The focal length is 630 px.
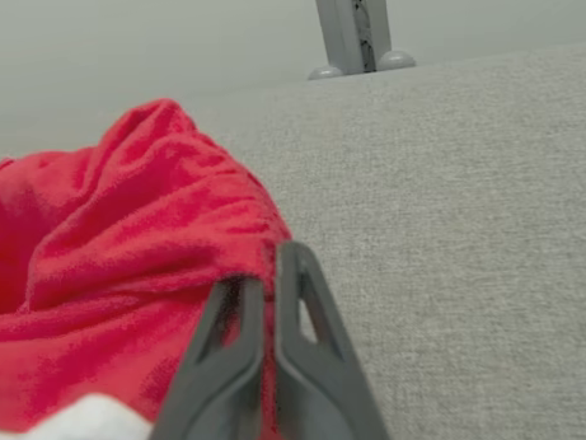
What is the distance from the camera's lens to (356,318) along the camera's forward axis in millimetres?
197

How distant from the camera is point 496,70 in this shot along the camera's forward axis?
32.2 cm

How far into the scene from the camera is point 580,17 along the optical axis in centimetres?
59.2

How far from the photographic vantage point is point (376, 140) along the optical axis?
0.282 metres

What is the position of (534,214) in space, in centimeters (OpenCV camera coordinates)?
(8.2, -0.2, 22.0)

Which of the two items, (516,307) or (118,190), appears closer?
(118,190)

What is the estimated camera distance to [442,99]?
306 millimetres

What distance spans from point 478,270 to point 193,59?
0.508 metres

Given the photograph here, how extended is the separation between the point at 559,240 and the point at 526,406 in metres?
0.065

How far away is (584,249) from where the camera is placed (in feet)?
0.666

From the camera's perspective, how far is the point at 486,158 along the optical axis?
0.253m

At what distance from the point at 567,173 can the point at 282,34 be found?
0.440 metres

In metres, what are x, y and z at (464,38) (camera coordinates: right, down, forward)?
(0.168, -0.179, 0.624)

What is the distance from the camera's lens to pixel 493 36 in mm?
617

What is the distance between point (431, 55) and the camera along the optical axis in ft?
2.097

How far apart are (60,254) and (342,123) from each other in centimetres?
20.4

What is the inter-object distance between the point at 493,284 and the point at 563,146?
0.084 m

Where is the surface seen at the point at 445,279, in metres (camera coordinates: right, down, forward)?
(0.048, 0.019, 0.203)

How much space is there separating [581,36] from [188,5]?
379 millimetres
